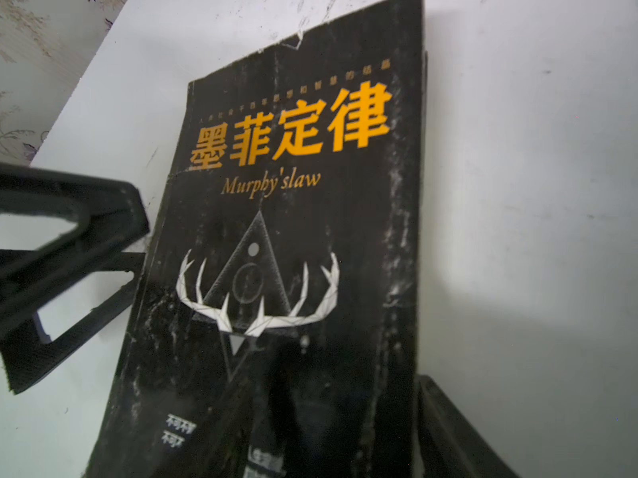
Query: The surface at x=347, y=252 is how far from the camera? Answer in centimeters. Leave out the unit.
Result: 10
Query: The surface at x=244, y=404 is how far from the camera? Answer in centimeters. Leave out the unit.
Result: 8
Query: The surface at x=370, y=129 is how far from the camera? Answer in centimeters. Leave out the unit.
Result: 11
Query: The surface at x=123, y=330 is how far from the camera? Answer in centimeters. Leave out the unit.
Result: 17
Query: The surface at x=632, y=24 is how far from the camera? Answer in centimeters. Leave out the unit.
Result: 10
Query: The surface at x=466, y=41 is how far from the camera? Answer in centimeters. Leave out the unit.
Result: 13
